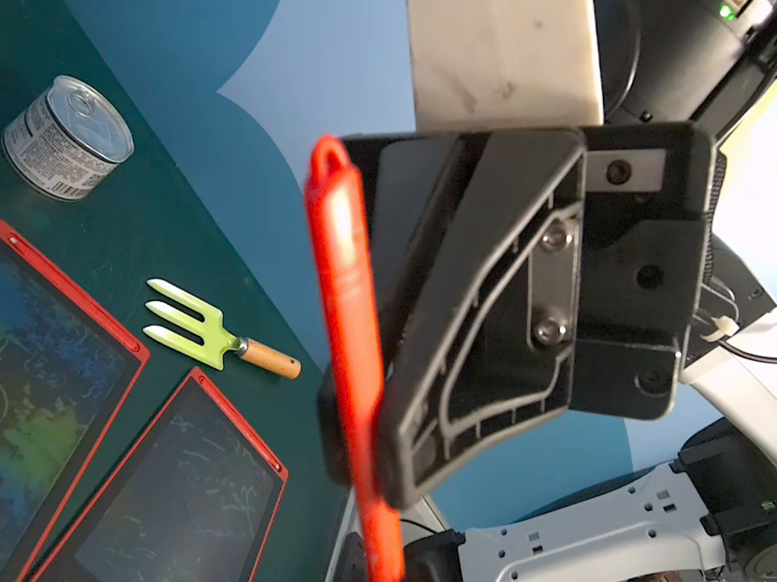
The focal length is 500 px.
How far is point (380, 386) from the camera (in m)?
0.069
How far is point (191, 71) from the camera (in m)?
0.586
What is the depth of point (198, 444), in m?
0.427
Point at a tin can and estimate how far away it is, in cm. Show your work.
Pixel: (67, 137)
Endpoints: (26, 181), (108, 102)
Span in pixels = √((108 - 26)² + (181 - 102)²) = 114 px
Real span ≈ 8.9 cm
Depth = focal length · real span / span in pixels = 500 · 8.9 / 114 = 39.0 cm
